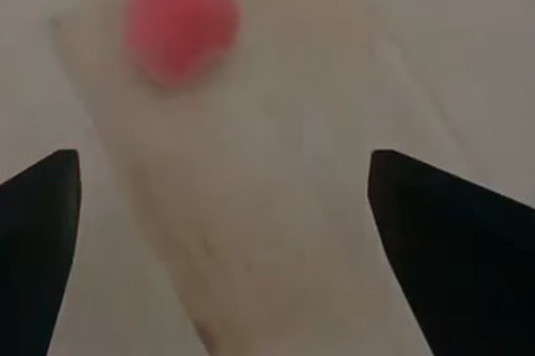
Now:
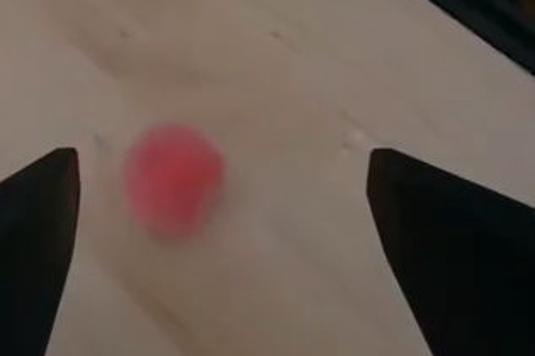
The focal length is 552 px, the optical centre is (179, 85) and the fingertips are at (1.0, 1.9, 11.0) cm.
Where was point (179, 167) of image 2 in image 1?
[188, 13]
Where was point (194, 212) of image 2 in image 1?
[191, 65]
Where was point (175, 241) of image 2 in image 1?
[163, 91]
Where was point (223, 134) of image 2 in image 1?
out of view
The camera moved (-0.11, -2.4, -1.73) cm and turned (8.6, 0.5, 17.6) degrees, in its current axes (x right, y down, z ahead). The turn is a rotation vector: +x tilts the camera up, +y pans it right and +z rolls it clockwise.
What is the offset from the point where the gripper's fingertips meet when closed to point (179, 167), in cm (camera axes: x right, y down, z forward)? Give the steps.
Same point in image 1: (188, 13)
Lens distortion: small
With the camera's turn undone = (188, 13) rotated by (-8.6, -0.5, -17.6) degrees = (174, 96)
Disparity in y = 96 - 167 = -71 px
Pixels from centre = 96 - 85 = 11 px
Depth = (focal length * move down - pixels from centre * move ahead) / disparity = (552 * (-2.4) - 11 * (-1.73)) / (-71) = (-1324.8 - (-19.03)) / (-71) = -1305.77 / (-71) = 18.4 cm
Right of the camera = (x - centre x) * depth / focal length = (179 - 179) * 18.4 / 552 = 0.0 cm
Down from the camera = (y - centre y) * depth / focal length = (167 - 85) * 18.4 / 552 = 2.7 cm
Offset = (right, down, depth) - fingertips = (0.0, 2.7, 18.4) - (1.0, 1.9, 11.0) = (-1.0, 0.8, 7.4) cm
Between the fingers? no
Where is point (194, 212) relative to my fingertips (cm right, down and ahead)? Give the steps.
Same point in image 1: (191, 65)
Lens distortion: small
With the camera's turn undone = (191, 65) rotated by (-8.6, -0.5, -17.6) degrees = (192, 145)
Disparity in y = 145 - 212 = -67 px
Pixels from centre = 145 - 85 = 60 px
Depth = (focal length * move down - pixels from centre * move ahead) / disparity = (552 * (-2.4) - 60 * (-1.73)) / (-67) = (-1324.8 - (-103.8)) / (-67) = -1221 / (-67) = 18.2 cm
Right of the camera = (x - centre x) * depth / focal length = (194 - 179) * 18.2 / 552 = 0.5 cm
Down from the camera = (y - centre y) * depth / focal length = (212 - 85) * 18.2 / 552 = 4.2 cm
Offset = (right, down, depth) - fingertips = (0.5, 4.2, 18.2) - (1.0, 1.9, 11.0) = (-0.5, 2.3, 7.2) cm
Between the fingers? no
